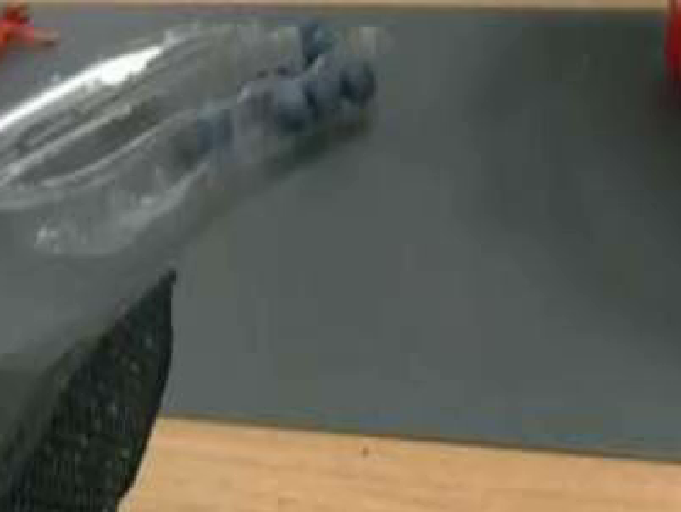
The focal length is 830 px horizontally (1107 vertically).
Of the spot at (39,502) and the spot at (671,260), the camera is farther from the spot at (671,260).
The range from the camera to the spot at (661,428) is 27.4 cm.
Comparing the spot at (612,328) with the spot at (382,87), the object at greater depth is the spot at (382,87).
The spot at (253,477) sits 28.2 cm from the camera.
The straight-line distance between the spot at (661,428) and the spot at (612,328) is 4.9 cm.
The distance between the lens and the spot at (629,283) is 33.9 cm.
Going straight from the spot at (671,260) to the spot at (253,477) covers 19.5 cm.
